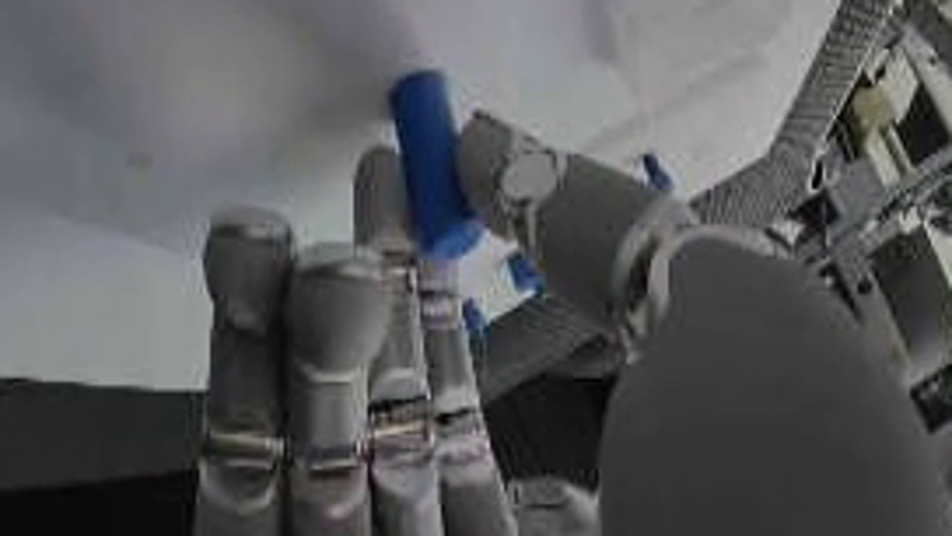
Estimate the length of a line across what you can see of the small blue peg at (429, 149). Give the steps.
Physical size ≈ 4.1 cm
Opposite edges: (412, 76), (455, 257)
Size in pixels = √((455 - 412)² + (257 - 76)²) = 186 px
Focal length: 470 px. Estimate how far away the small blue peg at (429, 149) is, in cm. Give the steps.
Distance from the camera = focal length × physical size / size in pixels = 470 × 4.1 / 186 = 10.4 cm
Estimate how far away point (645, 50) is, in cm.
15.3
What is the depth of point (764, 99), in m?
0.23
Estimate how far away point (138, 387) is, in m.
0.17
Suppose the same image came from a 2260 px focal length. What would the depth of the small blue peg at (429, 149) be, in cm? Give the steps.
Distance from the camera = focal length × physical size / size in pixels = 2260 × 4.1 / 186 = 49.8 cm
